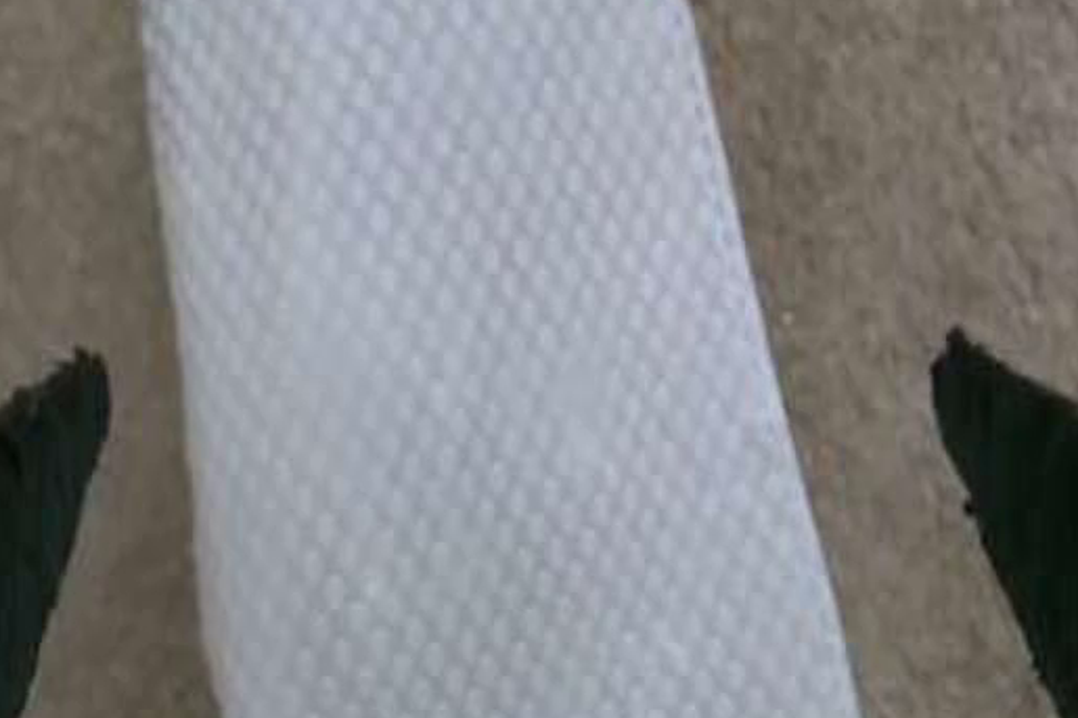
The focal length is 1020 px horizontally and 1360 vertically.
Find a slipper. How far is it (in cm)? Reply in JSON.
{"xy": [486, 476], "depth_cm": 16.7}
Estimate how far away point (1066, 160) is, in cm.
20.2
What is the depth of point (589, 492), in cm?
17.0
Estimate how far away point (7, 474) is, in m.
0.10
